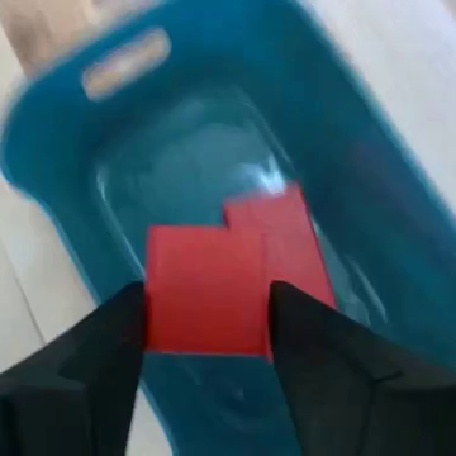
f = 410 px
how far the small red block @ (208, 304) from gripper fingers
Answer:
12 millimetres
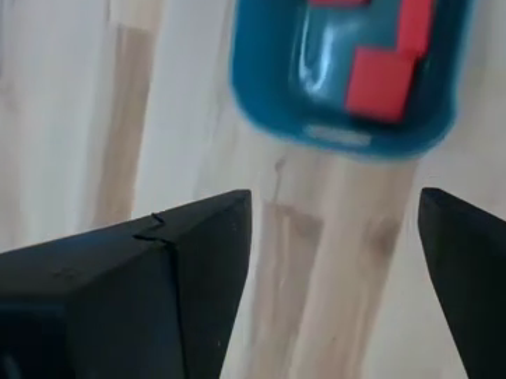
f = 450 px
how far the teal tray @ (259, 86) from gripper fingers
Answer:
134 millimetres
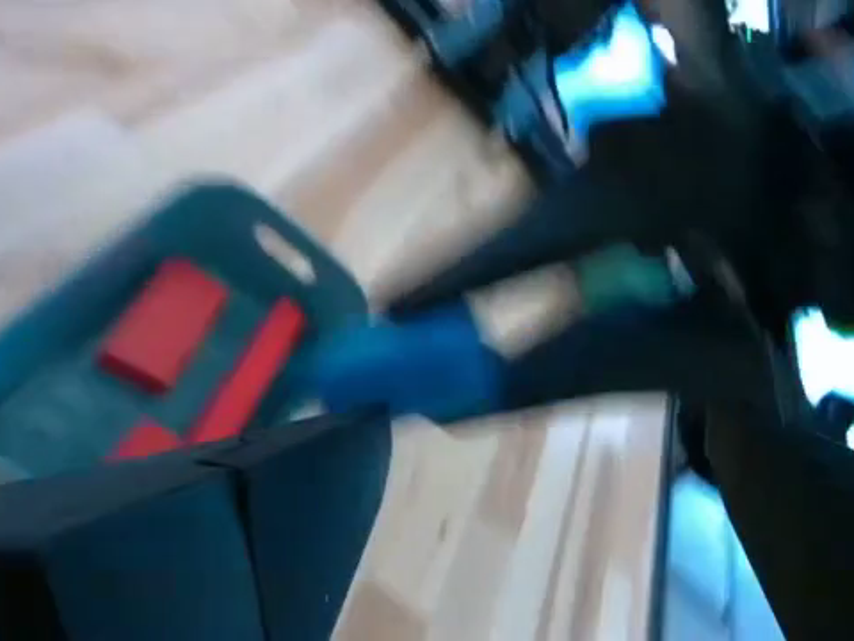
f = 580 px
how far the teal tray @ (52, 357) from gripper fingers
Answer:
232 millimetres
